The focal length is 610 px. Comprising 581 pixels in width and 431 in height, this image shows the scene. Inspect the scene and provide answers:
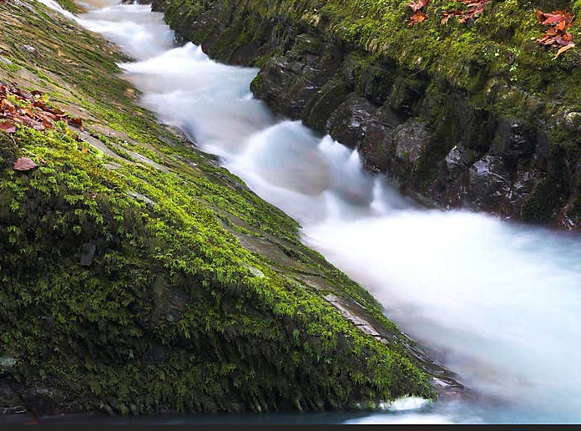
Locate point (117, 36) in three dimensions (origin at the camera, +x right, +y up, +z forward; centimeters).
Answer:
(-621, 642, 2201)

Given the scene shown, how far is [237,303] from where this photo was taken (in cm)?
516

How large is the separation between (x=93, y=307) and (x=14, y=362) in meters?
0.68

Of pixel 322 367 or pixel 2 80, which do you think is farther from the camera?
pixel 2 80

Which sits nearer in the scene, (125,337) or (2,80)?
(125,337)

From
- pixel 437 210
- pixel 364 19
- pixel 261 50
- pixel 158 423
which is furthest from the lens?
pixel 261 50

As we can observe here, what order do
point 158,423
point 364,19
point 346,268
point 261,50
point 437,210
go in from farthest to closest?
point 261,50
point 364,19
point 437,210
point 346,268
point 158,423

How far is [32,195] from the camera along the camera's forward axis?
16.2 feet

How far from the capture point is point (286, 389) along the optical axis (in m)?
5.26

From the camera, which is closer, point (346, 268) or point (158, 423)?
point (158, 423)

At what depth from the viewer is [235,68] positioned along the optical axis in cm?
1885

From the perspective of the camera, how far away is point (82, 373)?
191 inches

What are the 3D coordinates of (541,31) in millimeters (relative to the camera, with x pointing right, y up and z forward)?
(4249, 3118, 10230)

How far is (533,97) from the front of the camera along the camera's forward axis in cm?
989

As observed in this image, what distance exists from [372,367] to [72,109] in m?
5.55

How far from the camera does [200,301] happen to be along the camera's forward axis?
16.7 feet

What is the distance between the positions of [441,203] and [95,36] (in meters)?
13.7

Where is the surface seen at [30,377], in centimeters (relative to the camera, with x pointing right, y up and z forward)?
(-198, -123, 471)

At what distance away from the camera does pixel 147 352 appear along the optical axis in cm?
502

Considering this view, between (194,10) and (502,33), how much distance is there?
14.3 metres

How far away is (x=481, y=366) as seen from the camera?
21.4ft

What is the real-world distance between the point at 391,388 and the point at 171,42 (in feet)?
63.4
